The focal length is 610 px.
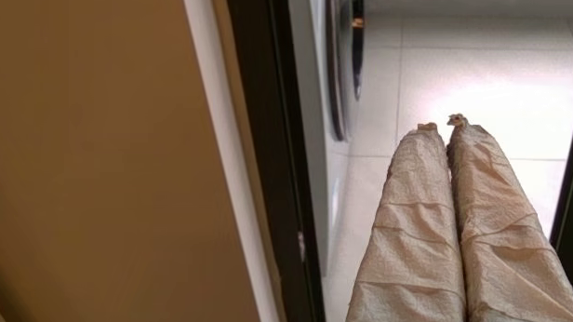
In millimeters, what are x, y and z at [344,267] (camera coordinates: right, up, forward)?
(131, -233, 1313)

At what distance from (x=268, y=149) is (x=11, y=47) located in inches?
10.17

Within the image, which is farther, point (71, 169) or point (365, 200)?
point (365, 200)

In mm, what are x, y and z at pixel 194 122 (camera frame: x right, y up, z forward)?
(-80, 34, 576)

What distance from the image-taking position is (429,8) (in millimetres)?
2345

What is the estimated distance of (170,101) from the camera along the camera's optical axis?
1.859ft

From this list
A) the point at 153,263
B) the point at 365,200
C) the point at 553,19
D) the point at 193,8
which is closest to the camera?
the point at 193,8

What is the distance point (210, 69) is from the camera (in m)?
0.566

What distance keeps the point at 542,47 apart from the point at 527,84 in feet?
0.822

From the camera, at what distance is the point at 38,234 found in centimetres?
73.7

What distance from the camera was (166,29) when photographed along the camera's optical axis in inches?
20.49

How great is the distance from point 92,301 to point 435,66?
4.918 feet

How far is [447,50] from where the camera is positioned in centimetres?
209.4

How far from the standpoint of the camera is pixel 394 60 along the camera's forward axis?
206.2 centimetres

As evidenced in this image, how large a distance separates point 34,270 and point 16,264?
2.2 centimetres

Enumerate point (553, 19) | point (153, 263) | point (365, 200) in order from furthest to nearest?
point (553, 19) > point (365, 200) > point (153, 263)

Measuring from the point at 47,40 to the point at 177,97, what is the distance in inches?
4.48

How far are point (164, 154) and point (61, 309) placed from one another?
1.106 feet

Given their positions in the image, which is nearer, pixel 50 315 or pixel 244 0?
pixel 244 0

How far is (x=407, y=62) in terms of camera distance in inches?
80.42

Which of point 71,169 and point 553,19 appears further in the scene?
point 553,19

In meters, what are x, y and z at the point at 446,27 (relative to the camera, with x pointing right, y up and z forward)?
(0.606, 0.501, 2.219)

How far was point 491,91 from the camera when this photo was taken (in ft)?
6.141
